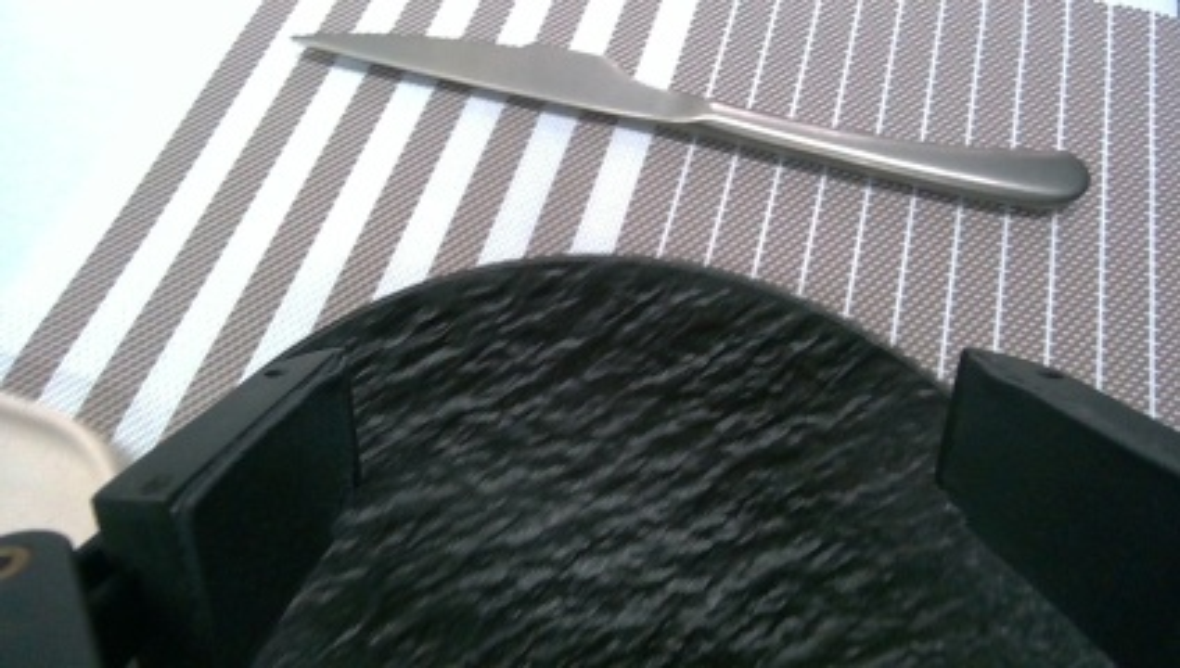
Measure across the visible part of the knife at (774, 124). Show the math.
True size ≈ 22.2 cm
Opposite edges: (328, 33), (1083, 188)
Size in pixels = √((1083 - 328)² + (188 - 33)²) = 771 px
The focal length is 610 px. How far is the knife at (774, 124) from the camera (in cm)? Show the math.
Distance from the camera = focal length × true size / size in pixels = 610 × 22.2 / 771 = 17.6 cm
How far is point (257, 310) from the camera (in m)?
0.157
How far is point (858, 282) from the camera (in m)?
0.159
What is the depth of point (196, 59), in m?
0.187
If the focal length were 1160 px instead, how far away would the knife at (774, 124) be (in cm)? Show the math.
Distance from the camera = focal length × true size / size in pixels = 1160 × 22.2 / 771 = 33.4 cm
